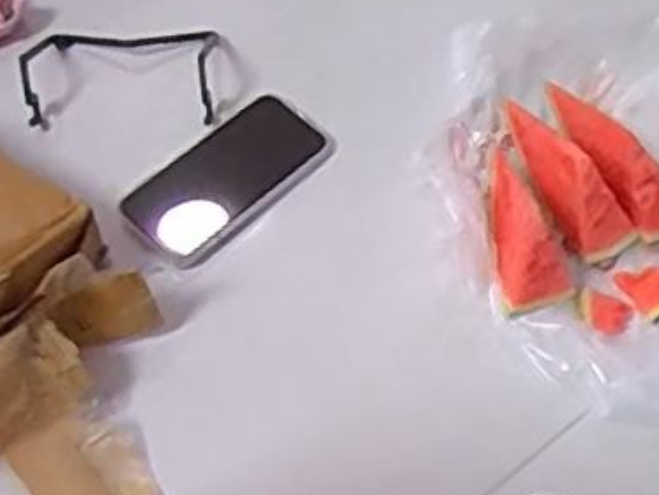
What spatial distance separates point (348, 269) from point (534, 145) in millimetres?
168

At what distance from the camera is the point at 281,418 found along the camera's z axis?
758mm

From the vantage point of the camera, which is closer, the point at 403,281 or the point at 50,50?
the point at 403,281

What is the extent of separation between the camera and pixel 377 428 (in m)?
0.742

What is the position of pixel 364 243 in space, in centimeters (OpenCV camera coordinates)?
(2.7, -0.3, 79.3)

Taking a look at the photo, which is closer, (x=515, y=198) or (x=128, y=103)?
(x=515, y=198)

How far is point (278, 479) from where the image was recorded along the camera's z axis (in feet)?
2.422

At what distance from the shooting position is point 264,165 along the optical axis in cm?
86.8

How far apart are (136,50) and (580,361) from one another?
0.467 m

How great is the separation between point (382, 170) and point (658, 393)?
0.889 ft

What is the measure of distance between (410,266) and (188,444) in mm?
210

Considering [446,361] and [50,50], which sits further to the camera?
[50,50]

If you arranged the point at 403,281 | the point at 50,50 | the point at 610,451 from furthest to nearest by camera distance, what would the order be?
the point at 50,50 > the point at 403,281 > the point at 610,451

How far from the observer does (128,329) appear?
74.4cm

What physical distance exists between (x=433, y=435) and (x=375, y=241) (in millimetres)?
156

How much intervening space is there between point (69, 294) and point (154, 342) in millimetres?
81

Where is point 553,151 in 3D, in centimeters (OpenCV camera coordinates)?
(16.0, -6.8, 73.2)

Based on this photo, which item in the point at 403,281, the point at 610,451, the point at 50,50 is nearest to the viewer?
the point at 610,451

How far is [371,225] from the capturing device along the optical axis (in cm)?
79.5

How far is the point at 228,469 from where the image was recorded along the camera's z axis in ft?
2.452

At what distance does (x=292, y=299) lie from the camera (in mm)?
783

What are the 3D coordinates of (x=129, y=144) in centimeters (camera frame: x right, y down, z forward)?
(-17.3, -8.9, 90.7)

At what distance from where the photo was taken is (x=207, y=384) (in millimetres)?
770
